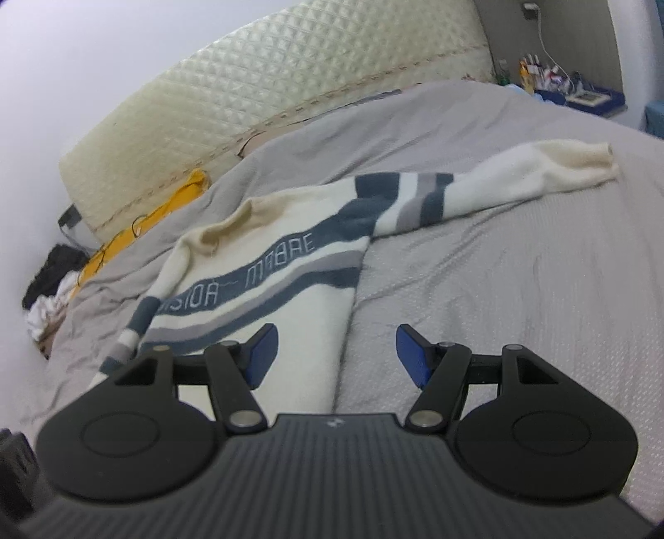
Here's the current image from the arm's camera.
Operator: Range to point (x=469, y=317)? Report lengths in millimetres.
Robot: 301
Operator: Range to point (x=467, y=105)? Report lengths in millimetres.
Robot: 702
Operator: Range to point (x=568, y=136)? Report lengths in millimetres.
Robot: 473
